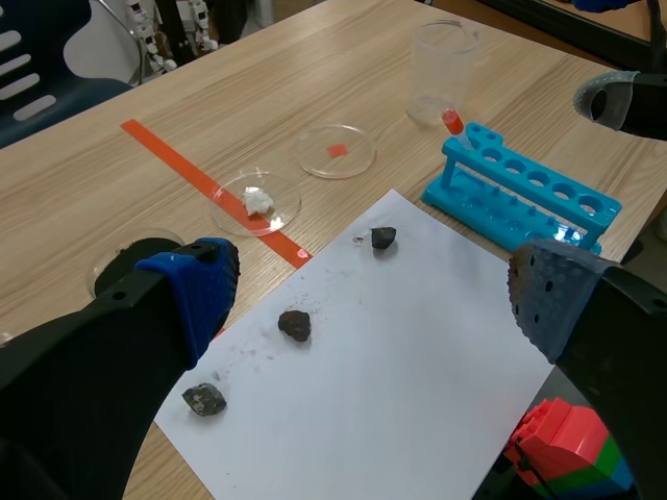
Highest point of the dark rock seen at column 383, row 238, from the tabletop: 1.8 centimeters.
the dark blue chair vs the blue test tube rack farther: The dark blue chair.
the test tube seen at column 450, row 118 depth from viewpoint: 31.8 centimeters.
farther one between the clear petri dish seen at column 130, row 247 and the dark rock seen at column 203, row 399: The clear petri dish.
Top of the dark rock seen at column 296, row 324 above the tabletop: 1.8 centimeters.
